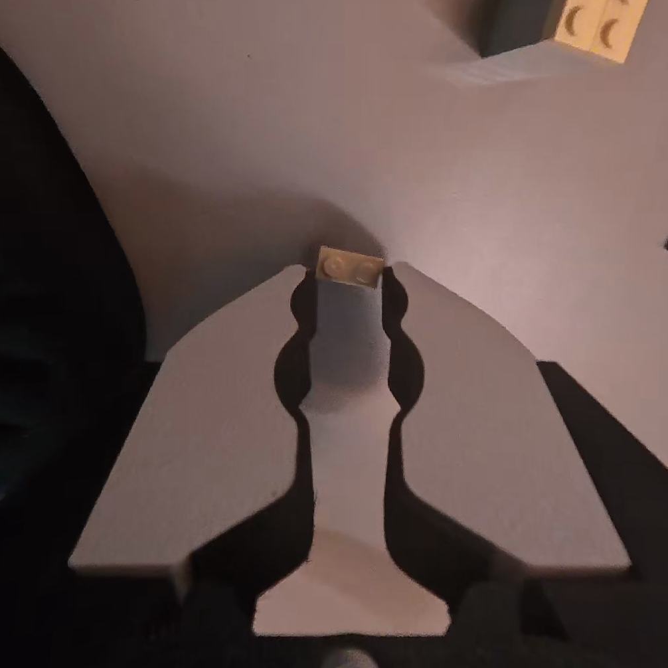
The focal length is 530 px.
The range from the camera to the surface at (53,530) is 6.9 cm.
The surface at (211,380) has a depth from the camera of 9.2 cm.
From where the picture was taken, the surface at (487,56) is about 12.9 cm away.
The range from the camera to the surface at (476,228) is 14.8 cm.
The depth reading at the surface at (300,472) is 7.6 cm.
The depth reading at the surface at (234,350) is 9.8 cm.
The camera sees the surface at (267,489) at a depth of 7.3 cm.
